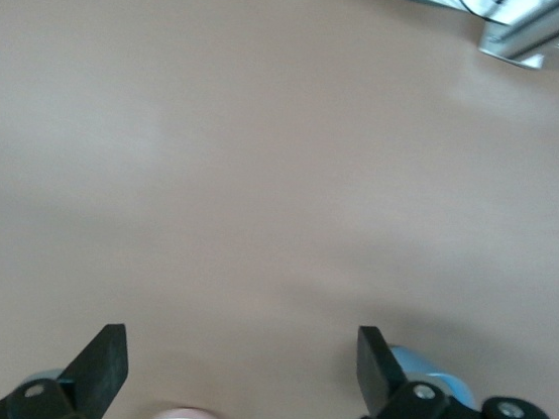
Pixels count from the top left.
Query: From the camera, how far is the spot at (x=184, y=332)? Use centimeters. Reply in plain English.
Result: The distance from the camera to the spot at (x=184, y=332) is 50.6 centimeters.
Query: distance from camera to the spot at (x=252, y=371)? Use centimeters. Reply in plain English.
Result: The z-distance from the camera to the spot at (x=252, y=371) is 51.4 centimeters.
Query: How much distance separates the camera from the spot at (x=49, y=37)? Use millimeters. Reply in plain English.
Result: Looking through the camera, the spot at (x=49, y=37) is about 477 millimeters away.
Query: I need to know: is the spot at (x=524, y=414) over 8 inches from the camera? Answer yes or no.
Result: no
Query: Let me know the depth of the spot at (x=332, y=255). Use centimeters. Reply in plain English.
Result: In camera coordinates, the spot at (x=332, y=255) has a depth of 51.4 centimeters.
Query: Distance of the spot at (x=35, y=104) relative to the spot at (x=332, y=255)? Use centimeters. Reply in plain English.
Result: The distance from the spot at (x=332, y=255) to the spot at (x=35, y=104) is 42.6 centimeters.
